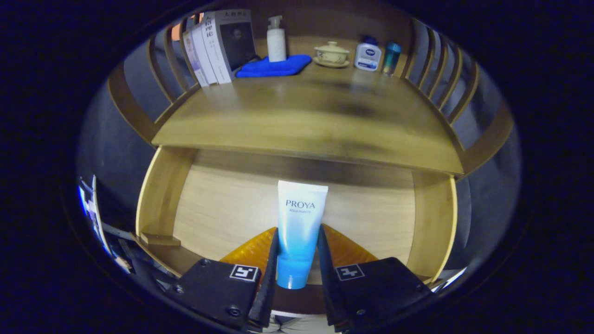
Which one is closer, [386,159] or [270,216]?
[386,159]

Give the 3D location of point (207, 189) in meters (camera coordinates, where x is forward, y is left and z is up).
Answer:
(0.252, 0.186, -0.047)

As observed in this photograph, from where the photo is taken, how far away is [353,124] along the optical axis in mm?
166

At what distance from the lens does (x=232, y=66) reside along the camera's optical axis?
22.5 centimetres

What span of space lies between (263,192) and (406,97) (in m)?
0.355

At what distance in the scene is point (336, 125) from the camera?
0.164 m

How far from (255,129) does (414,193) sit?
30.9 cm

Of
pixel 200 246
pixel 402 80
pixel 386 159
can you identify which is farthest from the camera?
pixel 402 80

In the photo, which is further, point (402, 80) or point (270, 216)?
point (402, 80)

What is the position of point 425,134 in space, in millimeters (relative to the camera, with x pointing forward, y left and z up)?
(159, -187, 60)

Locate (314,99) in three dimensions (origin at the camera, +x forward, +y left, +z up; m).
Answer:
(0.192, -0.020, 0.114)

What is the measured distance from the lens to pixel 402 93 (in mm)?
221

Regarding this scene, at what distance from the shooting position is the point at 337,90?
8.20 inches

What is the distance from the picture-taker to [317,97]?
19.5cm

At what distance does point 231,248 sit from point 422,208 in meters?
0.349

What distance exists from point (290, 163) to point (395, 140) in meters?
0.186

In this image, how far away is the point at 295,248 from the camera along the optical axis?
0.373ft

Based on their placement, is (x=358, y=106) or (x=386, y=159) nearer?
(x=386, y=159)

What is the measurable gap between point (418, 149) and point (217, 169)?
35.0 centimetres

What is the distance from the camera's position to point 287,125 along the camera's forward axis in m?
0.166

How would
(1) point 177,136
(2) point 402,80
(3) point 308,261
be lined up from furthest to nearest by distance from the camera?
1. (2) point 402,80
2. (1) point 177,136
3. (3) point 308,261

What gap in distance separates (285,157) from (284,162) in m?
0.013

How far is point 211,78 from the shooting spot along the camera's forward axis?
0.232 m
